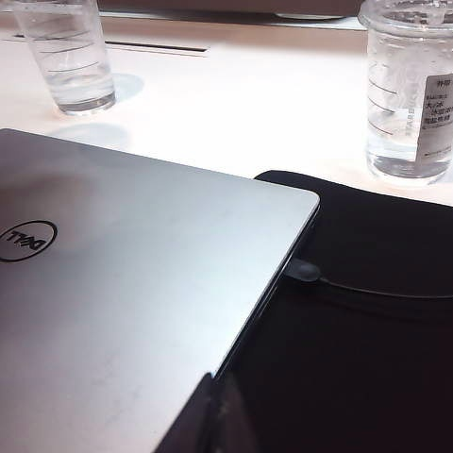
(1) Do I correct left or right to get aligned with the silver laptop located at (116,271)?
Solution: left
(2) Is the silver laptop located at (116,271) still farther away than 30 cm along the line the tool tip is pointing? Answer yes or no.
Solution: no
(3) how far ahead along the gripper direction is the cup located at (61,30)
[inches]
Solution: around 15.3 in
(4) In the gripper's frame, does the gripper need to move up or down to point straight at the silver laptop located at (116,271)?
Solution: down
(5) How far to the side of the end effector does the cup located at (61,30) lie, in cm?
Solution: 19.3 cm to the left
